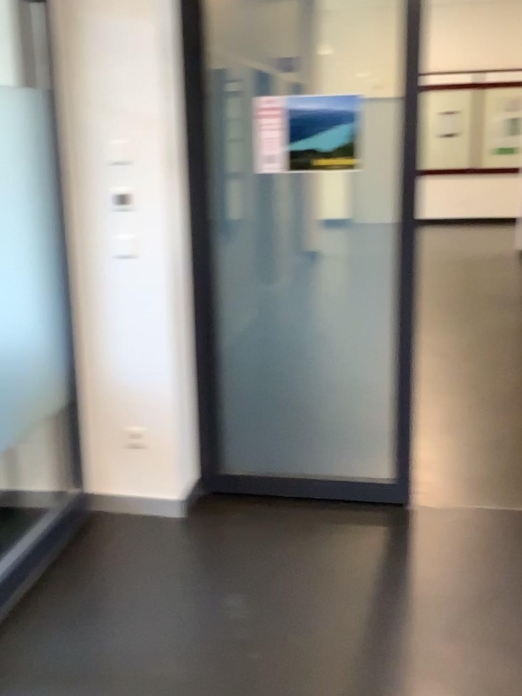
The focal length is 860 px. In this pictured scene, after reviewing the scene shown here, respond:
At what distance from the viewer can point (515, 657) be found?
262cm

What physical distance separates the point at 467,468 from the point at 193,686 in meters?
1.89

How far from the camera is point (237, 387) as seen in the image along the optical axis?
3.79 meters

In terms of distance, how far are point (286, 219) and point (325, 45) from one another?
696 millimetres

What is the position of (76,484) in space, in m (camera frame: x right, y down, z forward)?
(-0.79, 0.59, 3.71)

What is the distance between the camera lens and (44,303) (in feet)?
11.4

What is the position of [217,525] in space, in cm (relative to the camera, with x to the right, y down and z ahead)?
(-18, 73, 358)

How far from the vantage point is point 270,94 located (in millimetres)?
3452

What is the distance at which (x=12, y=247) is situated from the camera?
3.14 metres

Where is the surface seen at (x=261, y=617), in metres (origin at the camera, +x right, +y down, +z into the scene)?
(0.00, 0.89, 2.87)

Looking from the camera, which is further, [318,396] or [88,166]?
[318,396]

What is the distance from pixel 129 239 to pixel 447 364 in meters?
1.40

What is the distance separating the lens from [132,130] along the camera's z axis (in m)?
3.39

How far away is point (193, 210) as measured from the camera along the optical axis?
3.56 m

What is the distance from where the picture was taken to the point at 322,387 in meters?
3.76

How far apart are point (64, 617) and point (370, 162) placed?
2032 mm

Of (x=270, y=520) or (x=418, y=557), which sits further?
(x=270, y=520)

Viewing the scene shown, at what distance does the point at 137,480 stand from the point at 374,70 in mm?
1944

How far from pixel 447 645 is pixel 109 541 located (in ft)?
4.60

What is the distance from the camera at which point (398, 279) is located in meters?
3.48
